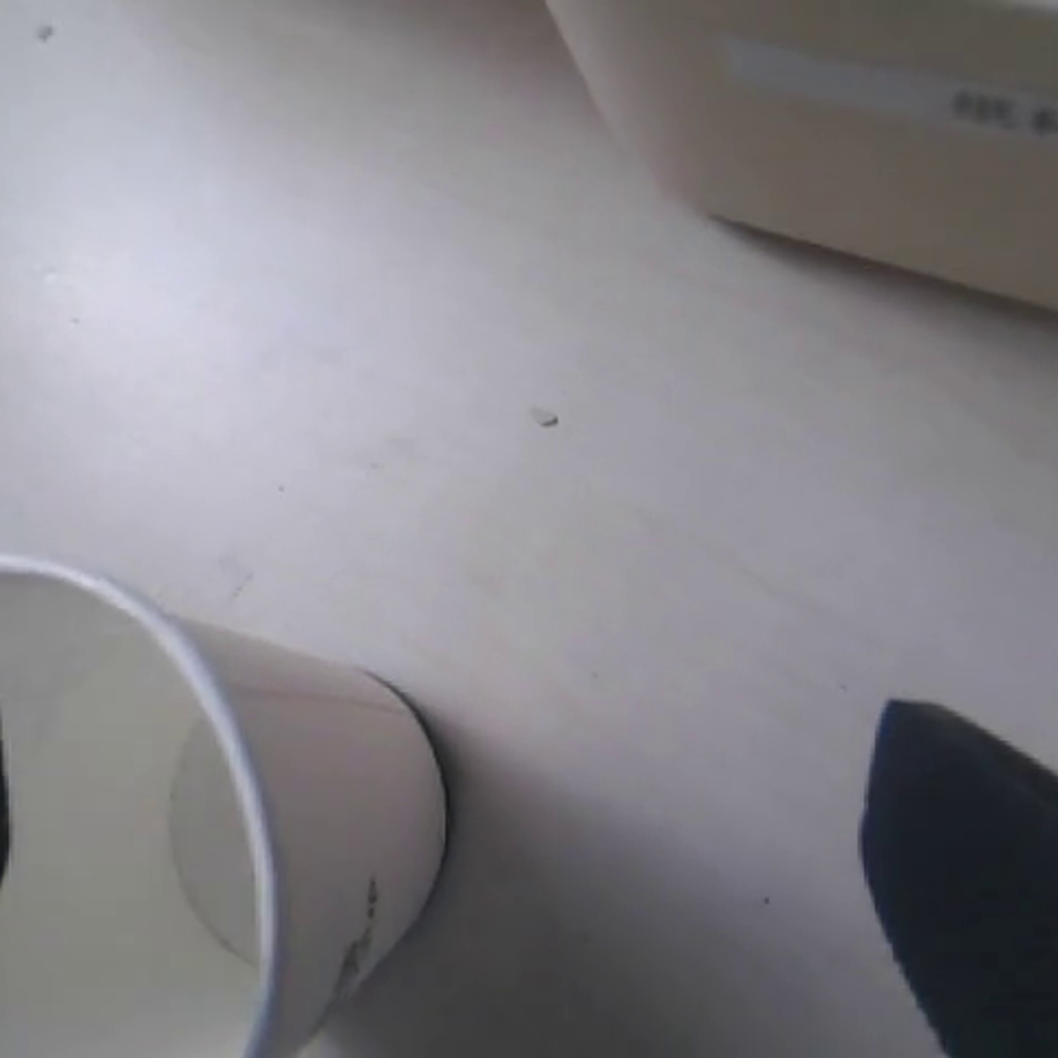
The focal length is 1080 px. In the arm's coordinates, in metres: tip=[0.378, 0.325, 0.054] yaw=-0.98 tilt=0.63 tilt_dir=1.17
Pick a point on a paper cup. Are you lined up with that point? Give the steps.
Paper cup: pixel (126, 942)
Going straight down, the gripper lands at: (585, 733)
Gap right in the picture ≈ -0.072 m
Gap up in the picture ≈ -0.035 m
Picture right, in the arm's axes = (cos(yaw), sin(yaw)) = (cos(-0.98), sin(-0.98)) = (0.557, -0.830)
Picture up, in the arm's axes = (-sin(yaw), cos(yaw)) = (0.830, 0.557)
Move = gap right × picture right + gap up × picture up = -0.072 × (0.557, -0.830) + (-0.035) × (0.830, 0.557) = (-0.069, 0.040) m
Target = tip + move = (0.378, 0.325) + (-0.069, 0.040) = (0.309, 0.365) m
Distance to move = √((-0.069)² + 0.040²) = 0.080 m
Lined up (within 0.02 m)? 0.080 ≥ 0.02, so no
